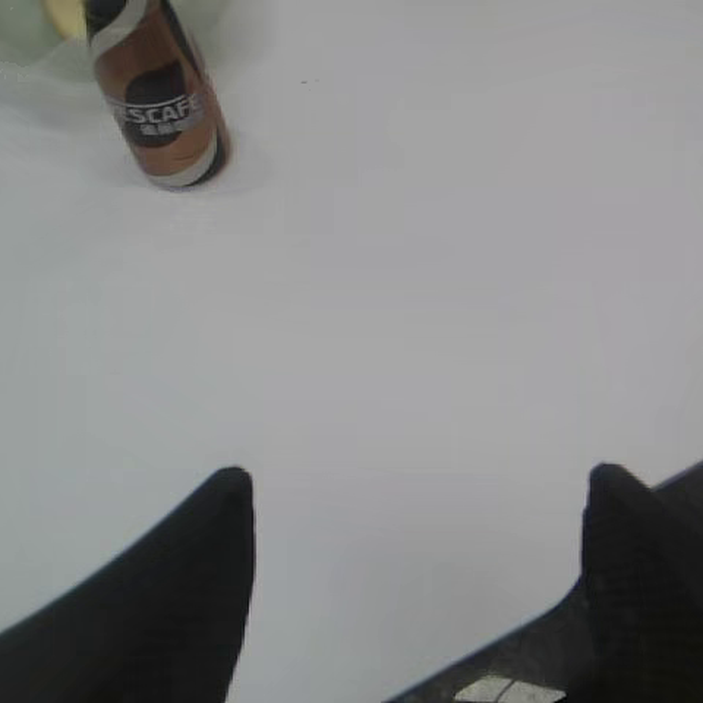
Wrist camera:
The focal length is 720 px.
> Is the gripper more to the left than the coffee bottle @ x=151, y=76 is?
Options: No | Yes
No
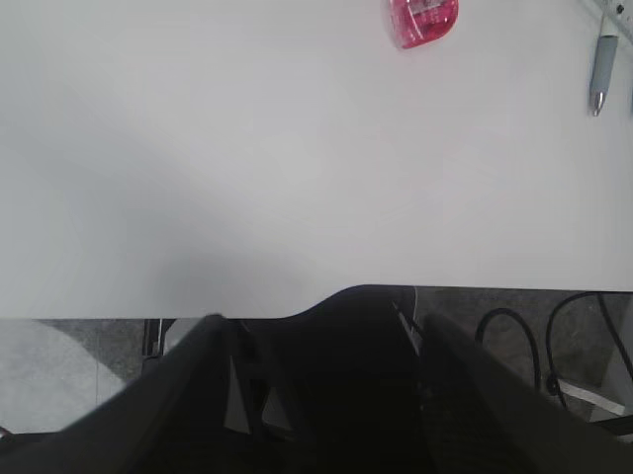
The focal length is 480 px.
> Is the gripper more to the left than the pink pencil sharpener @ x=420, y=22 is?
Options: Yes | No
Yes
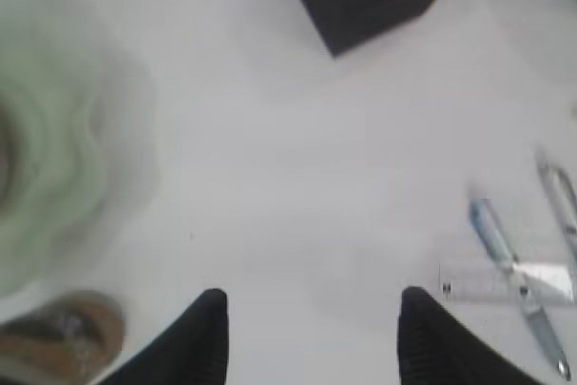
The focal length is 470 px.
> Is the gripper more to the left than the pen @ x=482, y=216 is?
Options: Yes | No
Yes
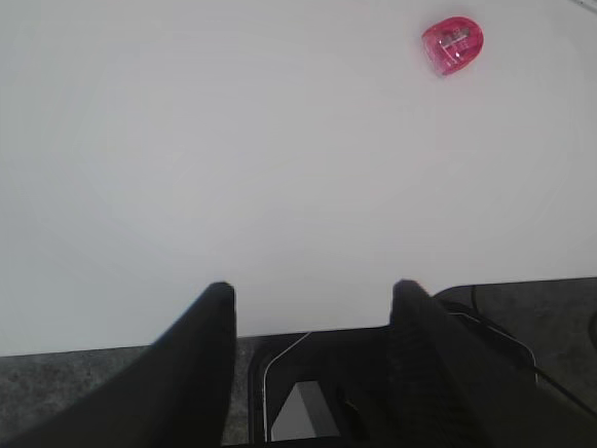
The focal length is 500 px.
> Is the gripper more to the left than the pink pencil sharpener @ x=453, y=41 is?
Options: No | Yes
Yes
